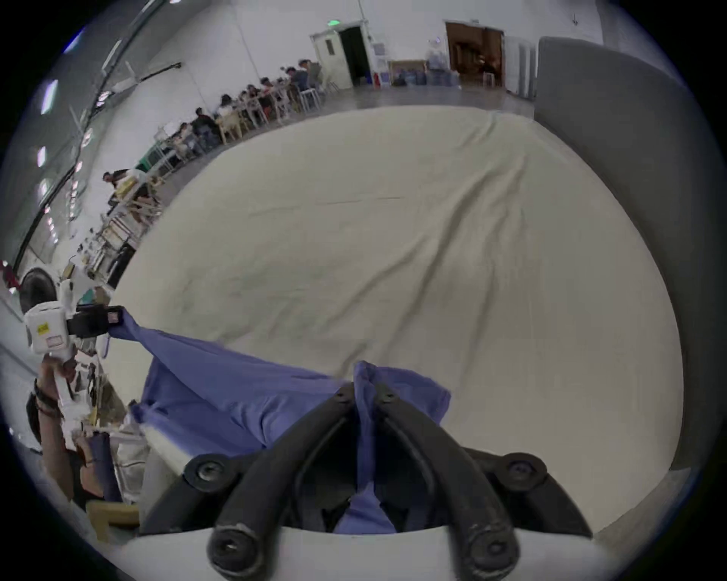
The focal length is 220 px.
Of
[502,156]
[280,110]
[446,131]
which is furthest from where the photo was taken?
[280,110]

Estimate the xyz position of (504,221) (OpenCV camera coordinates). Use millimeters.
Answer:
(250, -124, 317)

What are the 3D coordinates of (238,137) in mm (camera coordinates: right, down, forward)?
(-3024, -3718, 3750)

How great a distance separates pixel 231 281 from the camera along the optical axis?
36.9 cm

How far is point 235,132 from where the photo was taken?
374.1 cm

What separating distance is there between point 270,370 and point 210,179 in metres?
1.062

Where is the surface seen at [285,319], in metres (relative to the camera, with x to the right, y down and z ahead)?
(-0.114, 0.043, 0.301)

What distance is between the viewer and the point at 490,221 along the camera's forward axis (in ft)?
1.056

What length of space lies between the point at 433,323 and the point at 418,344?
32mm

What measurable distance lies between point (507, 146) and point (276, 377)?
80.3 cm

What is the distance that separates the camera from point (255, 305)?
32.6cm

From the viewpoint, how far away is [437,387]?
0.217m

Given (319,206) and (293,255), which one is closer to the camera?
(293,255)

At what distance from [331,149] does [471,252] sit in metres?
0.562

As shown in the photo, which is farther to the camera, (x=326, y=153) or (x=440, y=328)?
(x=326, y=153)

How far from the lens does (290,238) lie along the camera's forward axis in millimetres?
391

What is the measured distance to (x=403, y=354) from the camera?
0.804 ft

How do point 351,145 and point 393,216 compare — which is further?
point 351,145

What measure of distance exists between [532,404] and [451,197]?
369 millimetres

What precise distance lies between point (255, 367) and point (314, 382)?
8.3cm

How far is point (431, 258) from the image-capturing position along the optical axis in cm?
30.5

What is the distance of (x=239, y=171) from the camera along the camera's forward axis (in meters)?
0.704

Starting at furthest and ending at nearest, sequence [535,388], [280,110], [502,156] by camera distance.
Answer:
1. [280,110]
2. [502,156]
3. [535,388]
